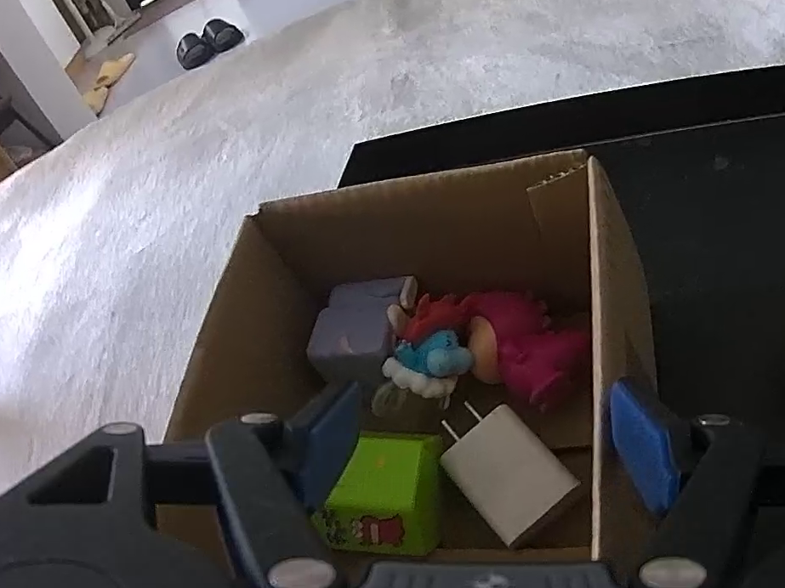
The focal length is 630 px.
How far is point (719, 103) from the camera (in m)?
0.34
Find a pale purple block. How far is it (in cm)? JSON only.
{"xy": [352, 331], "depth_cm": 26.2}
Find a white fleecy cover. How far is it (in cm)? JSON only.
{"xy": [412, 38], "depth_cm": 56.3}
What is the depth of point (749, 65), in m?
0.39
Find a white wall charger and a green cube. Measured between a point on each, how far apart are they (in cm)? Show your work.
White wall charger: pixel (509, 476), depth ≈ 22.4 cm
Green cube: pixel (382, 493), depth ≈ 21.1 cm
Difference in the image plane ≈ 4.6 cm
Depth difference = 22.4 - 21.1 = 1.3 cm
Distance = √(difference in the image plane² + depth difference²) = √(4.6² + 1.3²) = 4.8 cm
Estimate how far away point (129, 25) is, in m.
2.62
